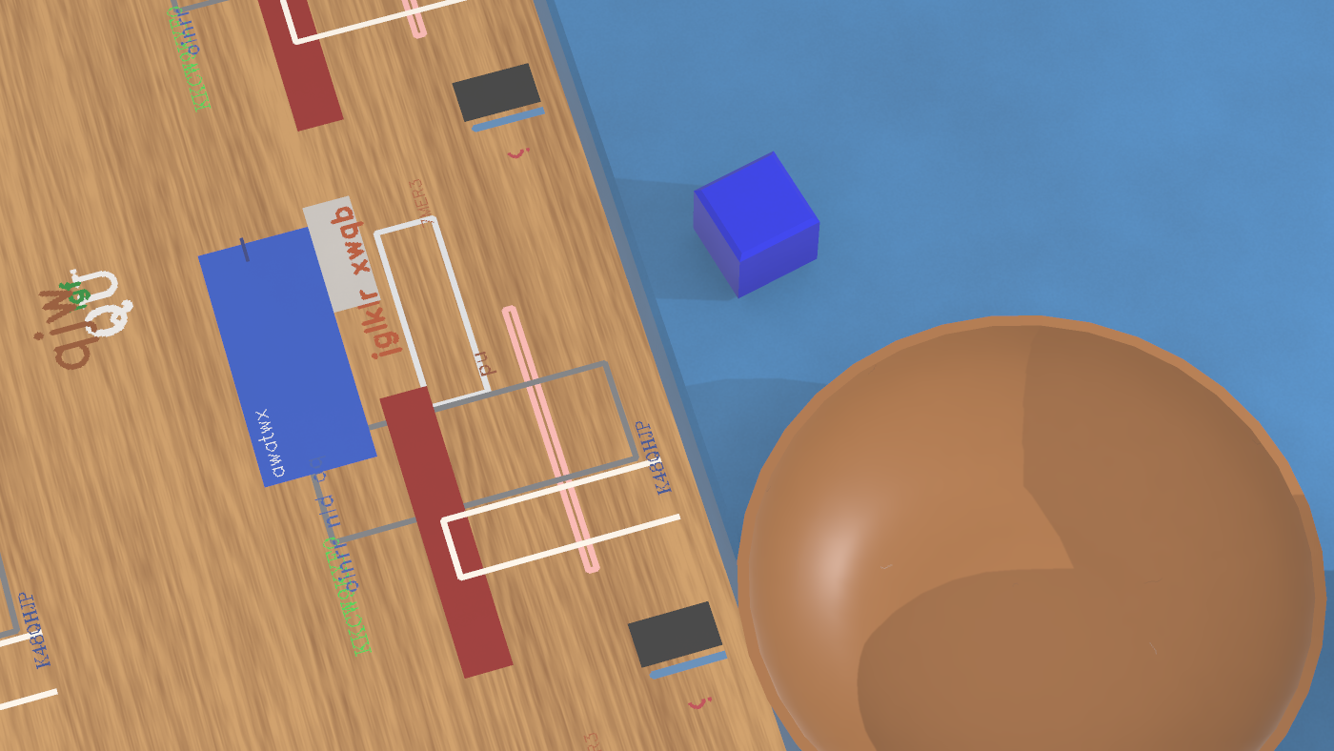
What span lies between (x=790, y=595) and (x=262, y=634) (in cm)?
76.7

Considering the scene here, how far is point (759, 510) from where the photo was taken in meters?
1.081

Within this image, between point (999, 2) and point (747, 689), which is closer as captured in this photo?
point (999, 2)

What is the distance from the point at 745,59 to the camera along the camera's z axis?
1183 mm

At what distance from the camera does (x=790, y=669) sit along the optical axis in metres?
1.081

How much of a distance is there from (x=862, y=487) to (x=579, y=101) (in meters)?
0.150

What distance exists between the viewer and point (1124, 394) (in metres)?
1.112

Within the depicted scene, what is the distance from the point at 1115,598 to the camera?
1.107 metres

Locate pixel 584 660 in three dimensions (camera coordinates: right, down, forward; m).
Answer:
(-0.036, 0.126, 1.823)

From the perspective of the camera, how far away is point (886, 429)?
3.650ft

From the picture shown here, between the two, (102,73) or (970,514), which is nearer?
(970,514)

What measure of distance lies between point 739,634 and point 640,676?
0.048m

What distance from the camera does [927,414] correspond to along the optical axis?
1115mm

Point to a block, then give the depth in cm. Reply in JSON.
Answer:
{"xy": [756, 224], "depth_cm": 113.1}

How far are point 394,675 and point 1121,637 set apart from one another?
2.492ft

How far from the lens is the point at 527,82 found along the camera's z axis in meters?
1.948

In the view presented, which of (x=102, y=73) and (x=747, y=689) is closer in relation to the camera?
(x=747, y=689)

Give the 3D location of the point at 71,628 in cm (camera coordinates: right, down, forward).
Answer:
(-26.4, 11.2, 182.9)
